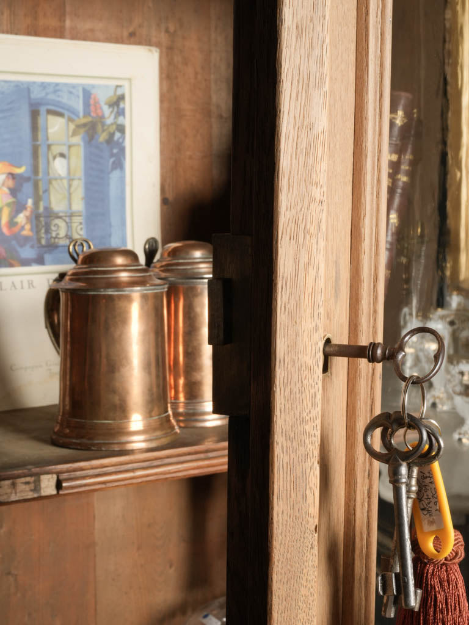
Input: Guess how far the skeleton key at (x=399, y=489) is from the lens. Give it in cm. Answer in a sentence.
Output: That's 55.5 centimetres.
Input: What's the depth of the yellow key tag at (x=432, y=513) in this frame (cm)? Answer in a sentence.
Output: The yellow key tag at (x=432, y=513) sits about 58.4 centimetres away.
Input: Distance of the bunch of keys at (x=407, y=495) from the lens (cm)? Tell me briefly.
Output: 55.8 centimetres.
